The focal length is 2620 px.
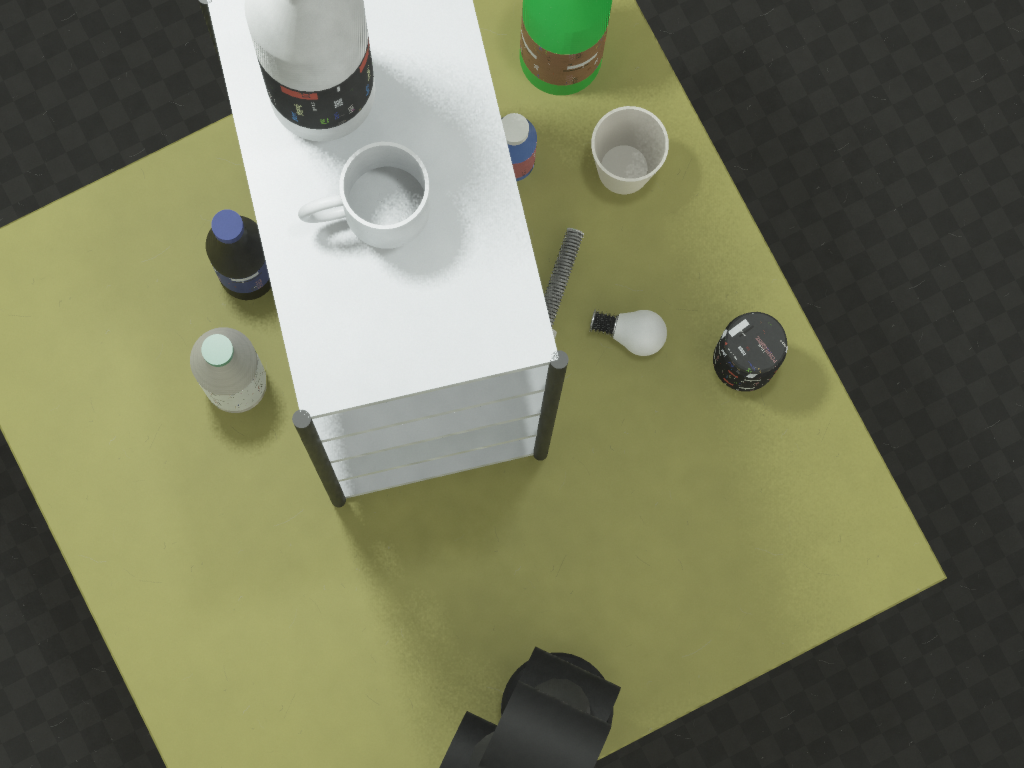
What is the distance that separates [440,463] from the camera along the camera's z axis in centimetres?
269.3

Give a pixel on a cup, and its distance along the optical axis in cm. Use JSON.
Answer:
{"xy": [628, 148], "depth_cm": 275.9}

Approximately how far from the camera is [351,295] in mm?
2132

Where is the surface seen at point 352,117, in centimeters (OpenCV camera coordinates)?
(-12.9, -21.5, 211.2)

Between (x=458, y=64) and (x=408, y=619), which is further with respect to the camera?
(x=408, y=619)

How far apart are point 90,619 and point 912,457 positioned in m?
1.082

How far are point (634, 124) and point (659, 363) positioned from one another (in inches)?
9.83

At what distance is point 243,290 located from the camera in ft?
8.789

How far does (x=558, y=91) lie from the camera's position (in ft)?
9.041

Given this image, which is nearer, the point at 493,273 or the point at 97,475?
the point at 493,273

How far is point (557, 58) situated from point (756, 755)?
3.613ft

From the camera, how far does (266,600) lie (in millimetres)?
2684

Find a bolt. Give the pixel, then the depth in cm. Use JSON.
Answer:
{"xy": [562, 272], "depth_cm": 271.7}

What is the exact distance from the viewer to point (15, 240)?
2738mm

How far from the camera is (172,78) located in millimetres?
3466

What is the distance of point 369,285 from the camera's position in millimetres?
2133

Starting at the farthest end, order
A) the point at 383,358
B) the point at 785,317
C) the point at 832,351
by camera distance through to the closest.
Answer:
the point at 832,351, the point at 785,317, the point at 383,358

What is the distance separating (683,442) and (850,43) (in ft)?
3.173

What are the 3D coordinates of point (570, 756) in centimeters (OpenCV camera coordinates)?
(5.2, 33.2, 233.0)
